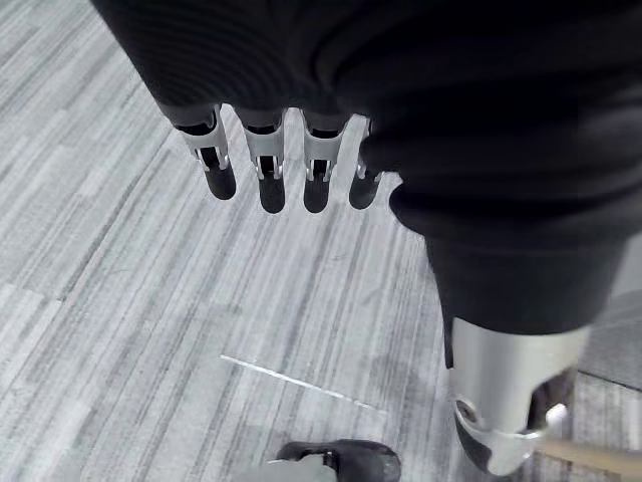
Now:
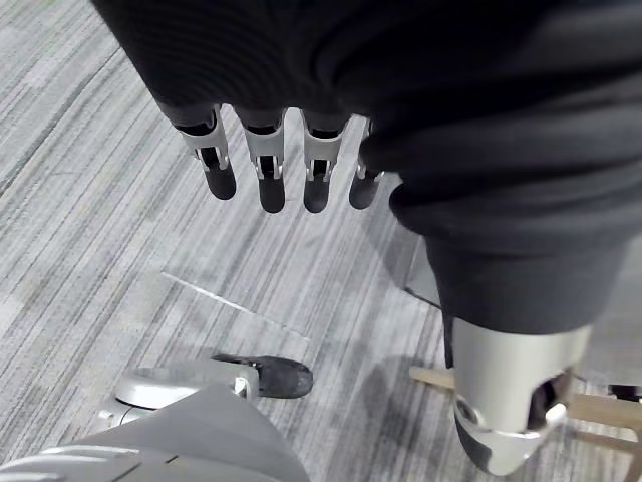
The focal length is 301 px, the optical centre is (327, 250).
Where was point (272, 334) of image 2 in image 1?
[343, 411]
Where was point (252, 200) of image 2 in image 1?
[300, 264]
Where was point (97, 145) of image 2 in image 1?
[150, 237]
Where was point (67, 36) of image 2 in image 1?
[115, 144]
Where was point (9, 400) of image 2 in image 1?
out of view
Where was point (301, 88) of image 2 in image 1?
on the gripper
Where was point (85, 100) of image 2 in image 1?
[136, 198]
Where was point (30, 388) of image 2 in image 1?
out of view
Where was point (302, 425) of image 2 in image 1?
out of view
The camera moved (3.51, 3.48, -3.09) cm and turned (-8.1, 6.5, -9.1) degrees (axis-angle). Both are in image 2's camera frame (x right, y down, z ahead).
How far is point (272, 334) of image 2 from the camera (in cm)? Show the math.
Same point in image 1: (343, 411)
Lens distortion: small
Without the rotation = (343, 411) rotated by (8.1, -6.5, 9.1) degrees = (288, 358)
Disparity in y = 358 - 334 = 24 px
Pixels from centre = 358 - 250 = 108 px
Depth = (focal length * move down - pixels from centre * move ahead) / disparity = (301 * 3.48 - 108 * (-3.09)) / 24 = (1047.48 - (-333.72)) / 24 = 1381.2 / 24 = 57.6 cm
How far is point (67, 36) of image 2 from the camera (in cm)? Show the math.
Same point in image 1: (115, 144)
Lens distortion: small
Without the rotation = (115, 144) rotated by (8.1, -6.5, 9.1) degrees = (67, 38)
Disparity in y = 38 - 36 = 2 px, too small to triangulate
Depth by eye: about 64.5 cm
